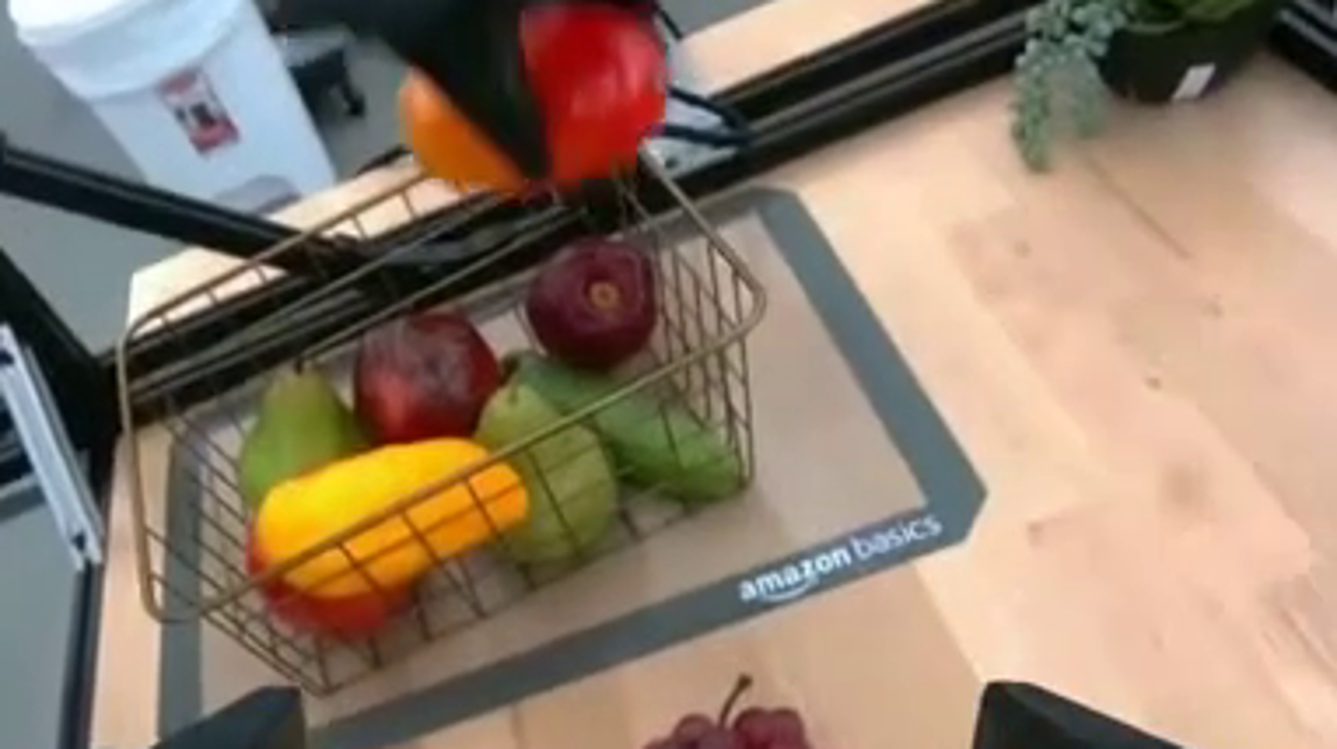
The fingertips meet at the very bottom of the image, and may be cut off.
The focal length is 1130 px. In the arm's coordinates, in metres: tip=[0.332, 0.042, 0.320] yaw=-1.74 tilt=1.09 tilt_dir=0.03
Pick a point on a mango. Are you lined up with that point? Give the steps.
Mango: at (540, 85)
Going straight down, the gripper lands: below the picture
Offset right in the picture ≈ -0.043 m
Offset up in the picture ≈ 0.303 m
Picture right, in the arm's axes = (cos(yaw), sin(yaw)) = (cos(-1.74), sin(-1.74)) = (-0.168, -0.986)
Picture up, in the arm's axes = (-sin(yaw), cos(yaw)) = (0.986, -0.168)
Move = offset right * picture right + offset up * picture up = -0.043 * (-0.168, -0.986) + 0.303 * (0.986, -0.168) = (0.306, -0.009) m
Target = tip + move = (0.332, 0.042) + (0.306, -0.009) = (0.638, 0.033) m
Length of the move = sqrt(0.306^2 + (-0.009)^2) = 0.306 m
Lined up (within 0.02 m)? 0.306 >= 0.02, so no
